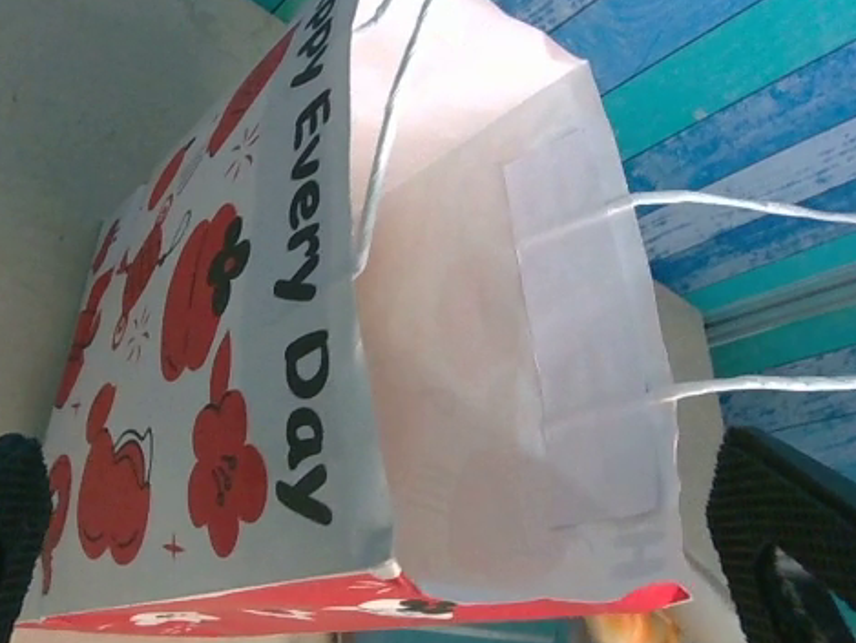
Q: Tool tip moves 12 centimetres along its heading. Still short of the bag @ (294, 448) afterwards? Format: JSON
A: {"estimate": false}
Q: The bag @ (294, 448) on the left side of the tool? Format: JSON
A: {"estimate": true}
